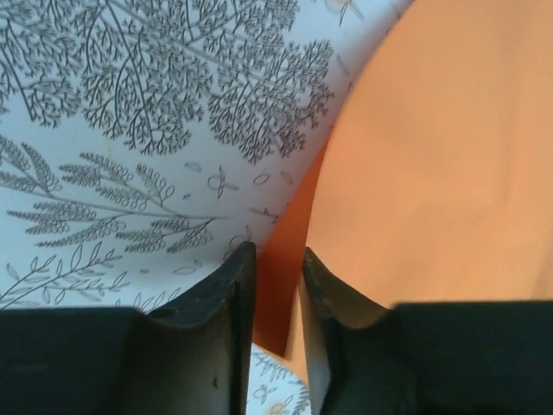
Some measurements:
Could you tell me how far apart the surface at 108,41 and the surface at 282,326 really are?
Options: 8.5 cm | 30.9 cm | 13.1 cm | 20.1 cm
13.1 cm
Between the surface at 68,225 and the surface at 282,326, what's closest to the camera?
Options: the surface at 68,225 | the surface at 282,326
the surface at 68,225
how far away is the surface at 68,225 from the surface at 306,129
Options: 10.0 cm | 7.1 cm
10.0 cm
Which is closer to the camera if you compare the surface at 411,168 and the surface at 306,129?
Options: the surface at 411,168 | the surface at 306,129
the surface at 306,129
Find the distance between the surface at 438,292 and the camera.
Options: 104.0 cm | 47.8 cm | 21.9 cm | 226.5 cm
21.9 cm
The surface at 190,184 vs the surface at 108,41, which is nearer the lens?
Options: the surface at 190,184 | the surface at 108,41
the surface at 108,41
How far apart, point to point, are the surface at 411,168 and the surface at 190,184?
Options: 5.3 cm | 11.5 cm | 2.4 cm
11.5 cm
